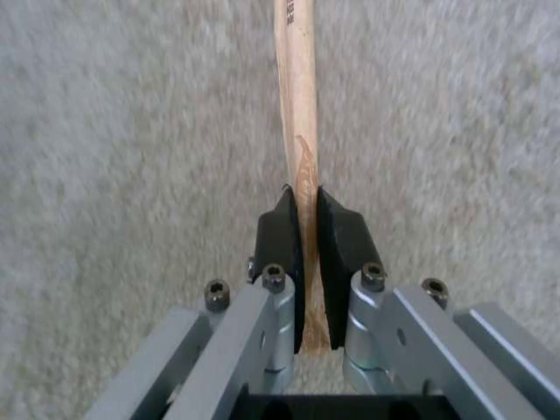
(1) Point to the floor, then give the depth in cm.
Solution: column 116, row 146, 15 centimeters
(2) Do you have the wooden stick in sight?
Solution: Yes
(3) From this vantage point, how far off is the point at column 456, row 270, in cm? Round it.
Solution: I'd say 14 centimeters.
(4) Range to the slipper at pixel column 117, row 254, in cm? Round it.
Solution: I can't tell, because I don't see any slipper.
